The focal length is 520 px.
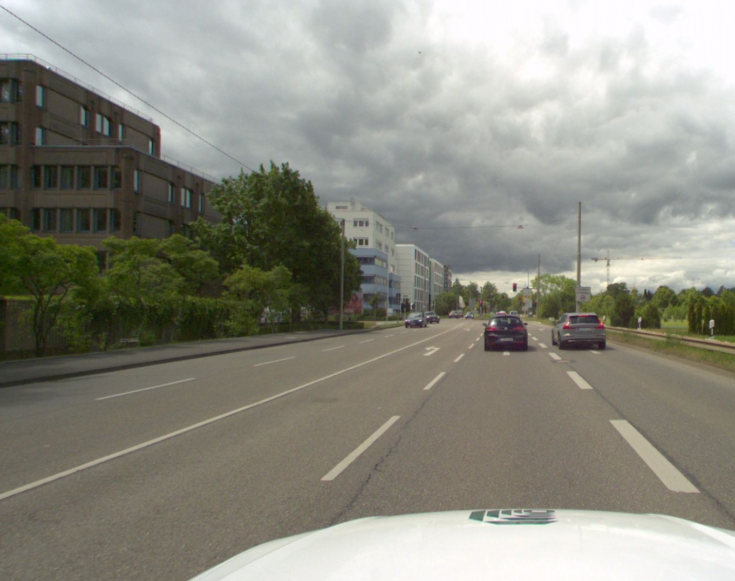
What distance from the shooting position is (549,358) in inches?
611

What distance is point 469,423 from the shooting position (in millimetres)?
6983

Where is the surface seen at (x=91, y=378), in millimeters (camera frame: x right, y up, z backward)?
(-6570, -2215, -15367)

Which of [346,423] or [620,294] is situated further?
[620,294]

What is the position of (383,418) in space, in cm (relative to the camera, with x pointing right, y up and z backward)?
(30, -184, -778)

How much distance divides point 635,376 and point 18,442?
10597 mm

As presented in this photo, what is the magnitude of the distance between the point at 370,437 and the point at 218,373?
368 inches

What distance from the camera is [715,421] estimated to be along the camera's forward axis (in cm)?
598

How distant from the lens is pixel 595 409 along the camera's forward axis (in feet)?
24.4

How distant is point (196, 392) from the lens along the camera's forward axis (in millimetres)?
11552

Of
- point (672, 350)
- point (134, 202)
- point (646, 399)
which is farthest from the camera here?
point (134, 202)

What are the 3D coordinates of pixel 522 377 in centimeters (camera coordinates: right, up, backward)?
(361, -198, -1160)

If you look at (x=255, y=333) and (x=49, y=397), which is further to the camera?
(x=255, y=333)

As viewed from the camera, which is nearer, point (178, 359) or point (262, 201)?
point (178, 359)

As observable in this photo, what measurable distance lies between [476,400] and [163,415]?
483 centimetres

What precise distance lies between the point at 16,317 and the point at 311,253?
2064 centimetres

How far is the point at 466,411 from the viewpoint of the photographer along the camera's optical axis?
790cm

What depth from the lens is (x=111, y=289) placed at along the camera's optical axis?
75.0 ft

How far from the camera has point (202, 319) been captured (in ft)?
105

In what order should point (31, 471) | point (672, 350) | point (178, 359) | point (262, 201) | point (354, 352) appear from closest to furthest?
point (31, 471) → point (672, 350) → point (178, 359) → point (354, 352) → point (262, 201)

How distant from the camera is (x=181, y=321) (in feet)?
90.4

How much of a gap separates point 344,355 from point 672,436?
1468 centimetres

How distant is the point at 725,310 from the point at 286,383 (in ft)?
198
